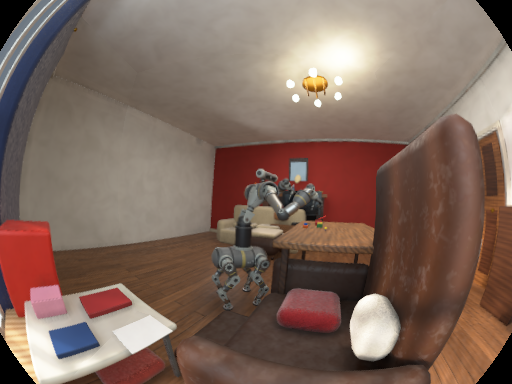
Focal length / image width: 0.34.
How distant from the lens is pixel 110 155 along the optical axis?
2441 mm

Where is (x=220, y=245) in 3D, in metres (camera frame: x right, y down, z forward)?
(-0.805, 1.214, 3.813)

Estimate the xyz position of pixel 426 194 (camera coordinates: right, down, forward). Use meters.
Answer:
(0.495, 0.007, 0.340)

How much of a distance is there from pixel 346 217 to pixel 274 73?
366.3 cm

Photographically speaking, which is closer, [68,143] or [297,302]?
[297,302]

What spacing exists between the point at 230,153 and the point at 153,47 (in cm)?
415.3

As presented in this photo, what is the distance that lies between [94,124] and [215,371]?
3.67 m

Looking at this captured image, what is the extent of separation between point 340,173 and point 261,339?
14.222ft

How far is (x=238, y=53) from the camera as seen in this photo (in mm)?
1674

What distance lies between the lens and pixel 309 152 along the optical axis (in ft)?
14.86

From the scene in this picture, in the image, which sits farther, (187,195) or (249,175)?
(249,175)

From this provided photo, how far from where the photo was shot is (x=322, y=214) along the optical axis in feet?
13.34

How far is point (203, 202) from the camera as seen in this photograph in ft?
17.10

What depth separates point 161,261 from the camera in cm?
234.1

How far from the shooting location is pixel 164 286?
1.61 m

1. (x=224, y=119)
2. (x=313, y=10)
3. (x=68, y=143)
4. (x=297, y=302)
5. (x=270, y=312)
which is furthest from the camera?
(x=224, y=119)

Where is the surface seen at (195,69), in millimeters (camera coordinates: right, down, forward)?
(-843, -1706, 1937)

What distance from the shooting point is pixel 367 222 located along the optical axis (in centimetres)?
381.4

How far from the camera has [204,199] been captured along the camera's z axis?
525.5 centimetres

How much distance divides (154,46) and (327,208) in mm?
4749

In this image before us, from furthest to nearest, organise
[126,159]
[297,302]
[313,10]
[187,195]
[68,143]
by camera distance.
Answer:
[187,195] > [126,159] > [68,143] > [313,10] > [297,302]

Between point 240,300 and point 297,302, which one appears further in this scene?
point 240,300

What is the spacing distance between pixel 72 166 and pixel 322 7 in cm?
392.8
